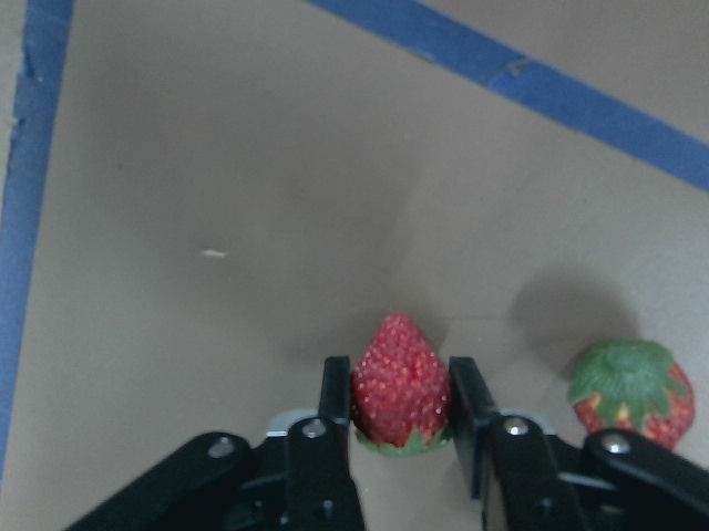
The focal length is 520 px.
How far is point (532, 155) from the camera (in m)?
0.13
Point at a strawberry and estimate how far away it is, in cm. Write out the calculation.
Position in the image: (400, 376)
Edges: (401, 314), (401, 455)
Size in pixels = 455 − 314 = 141 px
True size ≈ 3.7 cm
Distance = focal length × true size / size in pixels = 520 × 3.7 / 141 = 13.6 cm
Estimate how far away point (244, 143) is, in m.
0.13
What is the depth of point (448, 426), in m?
0.14
